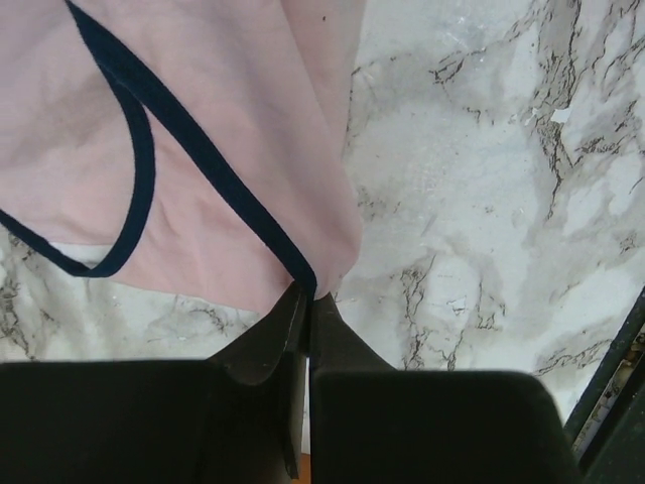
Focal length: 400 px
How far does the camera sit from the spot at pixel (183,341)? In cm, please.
20.2

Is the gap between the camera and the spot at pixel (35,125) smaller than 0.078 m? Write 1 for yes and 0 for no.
0

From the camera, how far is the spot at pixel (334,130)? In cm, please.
15.9

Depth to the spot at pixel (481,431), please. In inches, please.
1.2

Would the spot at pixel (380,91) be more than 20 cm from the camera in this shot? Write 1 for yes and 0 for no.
0

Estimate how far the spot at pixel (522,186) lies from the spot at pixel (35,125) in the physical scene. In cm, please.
20.3

